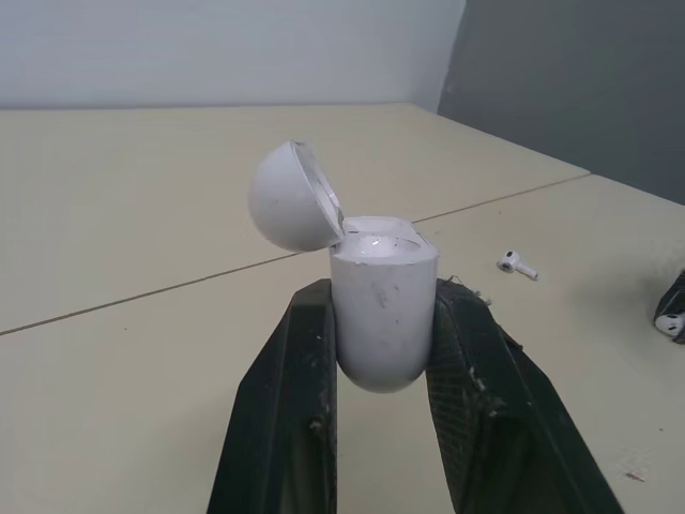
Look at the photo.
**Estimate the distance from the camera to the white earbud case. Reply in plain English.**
The white earbud case lies at roughly 0.073 meters from the camera.

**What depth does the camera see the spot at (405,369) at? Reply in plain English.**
The z-distance from the camera to the spot at (405,369) is 0.078 meters.

